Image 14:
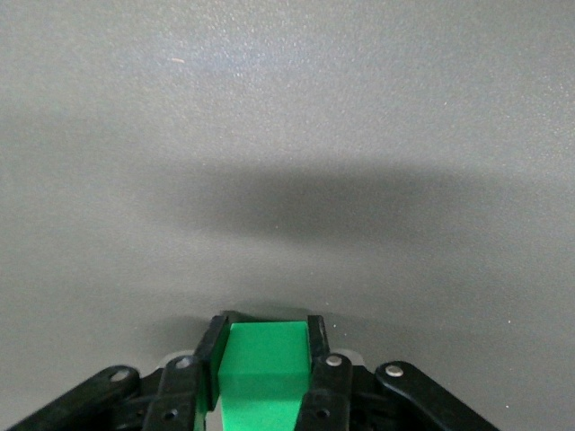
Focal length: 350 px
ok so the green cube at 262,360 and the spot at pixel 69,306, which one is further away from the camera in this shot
spot at pixel 69,306
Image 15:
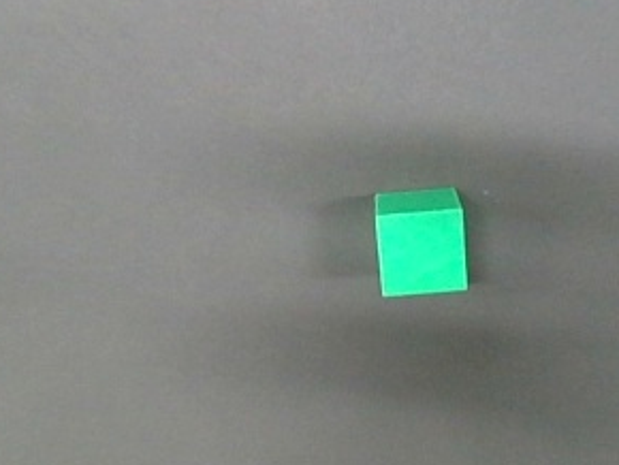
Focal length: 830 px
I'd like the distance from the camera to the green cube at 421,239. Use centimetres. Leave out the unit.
33.5
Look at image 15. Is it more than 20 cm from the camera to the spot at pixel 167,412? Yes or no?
Yes.
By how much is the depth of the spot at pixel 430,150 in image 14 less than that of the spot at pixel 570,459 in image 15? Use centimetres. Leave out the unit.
25.6
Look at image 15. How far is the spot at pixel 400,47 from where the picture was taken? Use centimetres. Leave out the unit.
34.4
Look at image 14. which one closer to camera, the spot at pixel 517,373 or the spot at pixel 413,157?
spot at pixel 413,157
